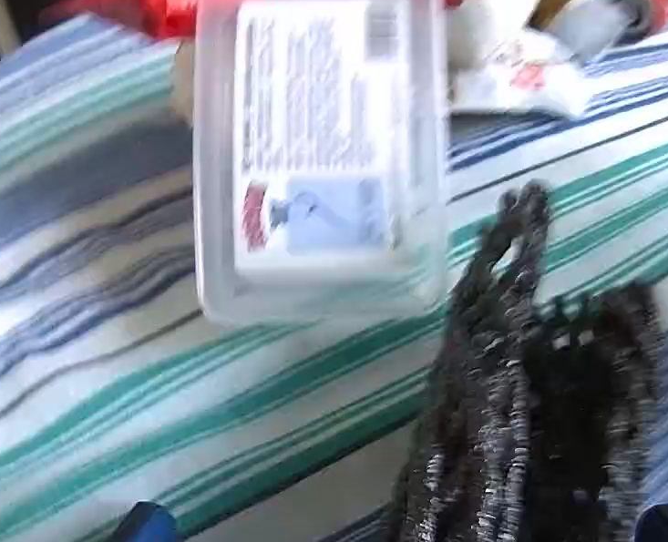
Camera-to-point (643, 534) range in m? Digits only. 0.087
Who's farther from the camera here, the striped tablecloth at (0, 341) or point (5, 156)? point (5, 156)
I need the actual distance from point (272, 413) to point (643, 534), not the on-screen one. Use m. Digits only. 0.089
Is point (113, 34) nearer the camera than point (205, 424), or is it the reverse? point (205, 424)
